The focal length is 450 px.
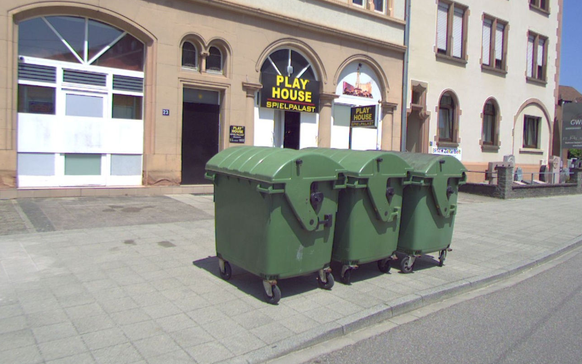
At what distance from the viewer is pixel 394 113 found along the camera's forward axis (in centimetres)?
1596

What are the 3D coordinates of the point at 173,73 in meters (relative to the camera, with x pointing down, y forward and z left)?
(-2.58, 11.00, 2.93)

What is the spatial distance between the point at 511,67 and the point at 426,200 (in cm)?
1784

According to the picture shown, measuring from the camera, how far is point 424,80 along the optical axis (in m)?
16.8

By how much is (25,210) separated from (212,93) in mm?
5528

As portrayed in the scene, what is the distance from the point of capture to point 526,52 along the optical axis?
2110 cm

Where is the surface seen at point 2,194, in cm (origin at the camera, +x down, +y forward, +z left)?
(25, 892, 581)

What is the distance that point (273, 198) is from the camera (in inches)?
167

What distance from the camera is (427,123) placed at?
1718cm

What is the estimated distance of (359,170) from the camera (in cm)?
477

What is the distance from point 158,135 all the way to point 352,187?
7274 millimetres

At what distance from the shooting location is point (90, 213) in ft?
26.5

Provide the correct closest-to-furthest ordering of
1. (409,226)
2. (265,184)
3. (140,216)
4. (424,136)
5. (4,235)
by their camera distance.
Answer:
(265,184) < (409,226) < (4,235) < (140,216) < (424,136)

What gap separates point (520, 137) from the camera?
2135 cm

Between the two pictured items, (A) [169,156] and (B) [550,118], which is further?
(B) [550,118]

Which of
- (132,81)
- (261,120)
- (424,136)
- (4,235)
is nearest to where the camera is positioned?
(4,235)

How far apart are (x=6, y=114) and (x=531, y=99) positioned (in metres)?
21.5

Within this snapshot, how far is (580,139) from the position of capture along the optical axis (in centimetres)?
2227

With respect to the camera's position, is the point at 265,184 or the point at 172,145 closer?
the point at 265,184

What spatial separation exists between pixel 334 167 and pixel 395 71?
40.1ft

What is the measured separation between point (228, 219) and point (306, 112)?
30.8 ft

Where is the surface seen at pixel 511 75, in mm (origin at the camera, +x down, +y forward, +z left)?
(-4616, 20351, -9911)

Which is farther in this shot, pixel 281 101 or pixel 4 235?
pixel 281 101
